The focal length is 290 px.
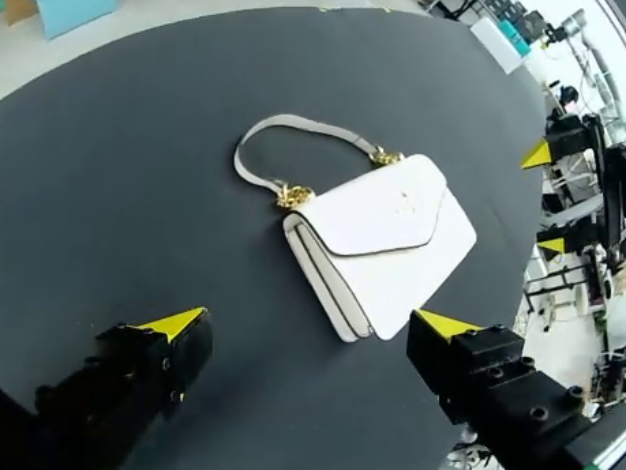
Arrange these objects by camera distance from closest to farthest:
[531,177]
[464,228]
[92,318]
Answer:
[92,318] < [464,228] < [531,177]

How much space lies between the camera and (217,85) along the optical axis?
11.16 inches

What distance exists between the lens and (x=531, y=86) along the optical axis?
138.6 cm

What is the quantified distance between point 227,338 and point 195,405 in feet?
0.220

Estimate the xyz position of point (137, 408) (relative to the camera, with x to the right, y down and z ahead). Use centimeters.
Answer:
(-4.4, 4.5, 5.4)

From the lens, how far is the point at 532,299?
199.1cm

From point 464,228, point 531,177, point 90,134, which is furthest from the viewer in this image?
point 531,177

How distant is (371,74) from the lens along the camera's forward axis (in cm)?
42.0

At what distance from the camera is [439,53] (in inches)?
24.15

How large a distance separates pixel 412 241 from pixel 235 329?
0.176 m

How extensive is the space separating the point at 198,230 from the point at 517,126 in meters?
1.031

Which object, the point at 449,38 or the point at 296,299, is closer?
the point at 296,299

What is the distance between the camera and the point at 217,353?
21.7 centimetres

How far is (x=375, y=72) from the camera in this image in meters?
0.427

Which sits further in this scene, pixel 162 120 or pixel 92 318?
pixel 162 120

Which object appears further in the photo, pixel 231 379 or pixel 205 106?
pixel 205 106

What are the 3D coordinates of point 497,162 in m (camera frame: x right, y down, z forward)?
(0.427, -0.159, 0.554)

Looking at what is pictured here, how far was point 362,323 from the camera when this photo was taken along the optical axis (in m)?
0.234

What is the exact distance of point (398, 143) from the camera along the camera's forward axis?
1.288 feet

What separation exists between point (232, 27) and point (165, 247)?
315 mm

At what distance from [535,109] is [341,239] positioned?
1.628 m

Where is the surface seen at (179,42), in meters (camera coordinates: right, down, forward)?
(-0.168, -0.238, 0.274)

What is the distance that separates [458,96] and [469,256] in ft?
1.351
